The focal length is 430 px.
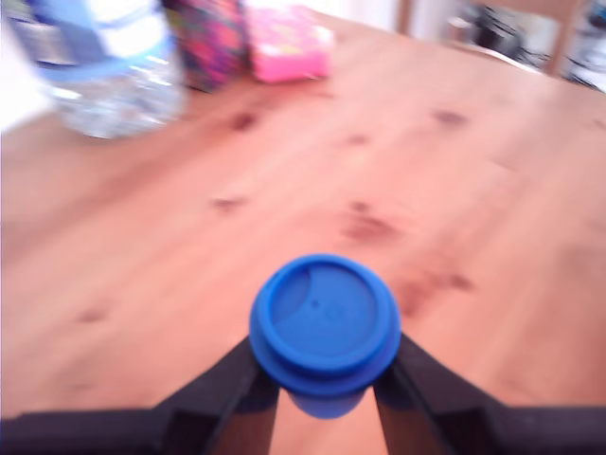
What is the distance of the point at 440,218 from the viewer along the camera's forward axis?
0.374 metres

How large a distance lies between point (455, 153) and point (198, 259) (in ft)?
0.905

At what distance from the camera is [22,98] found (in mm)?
518

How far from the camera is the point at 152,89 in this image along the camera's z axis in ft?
1.536

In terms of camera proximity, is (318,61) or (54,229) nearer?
(54,229)

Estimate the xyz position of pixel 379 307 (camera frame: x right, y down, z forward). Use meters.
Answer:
(0.017, 0.018, 0.098)

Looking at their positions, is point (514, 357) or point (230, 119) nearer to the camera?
point (514, 357)

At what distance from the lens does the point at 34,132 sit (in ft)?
1.687

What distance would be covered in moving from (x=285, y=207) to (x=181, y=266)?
0.108 metres

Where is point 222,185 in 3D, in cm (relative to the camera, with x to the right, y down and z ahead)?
(-8.3, -4.6, 42.4)

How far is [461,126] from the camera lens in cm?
46.9

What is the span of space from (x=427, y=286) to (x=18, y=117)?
52.0 cm

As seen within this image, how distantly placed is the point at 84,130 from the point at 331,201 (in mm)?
298

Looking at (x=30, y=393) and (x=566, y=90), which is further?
(x=566, y=90)

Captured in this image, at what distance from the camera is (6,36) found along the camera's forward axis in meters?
0.478

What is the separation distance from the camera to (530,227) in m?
0.359

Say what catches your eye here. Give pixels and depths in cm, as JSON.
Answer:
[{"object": "dark blue capsule", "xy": [325, 319], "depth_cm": 9.7}]

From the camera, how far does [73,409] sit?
0.275m
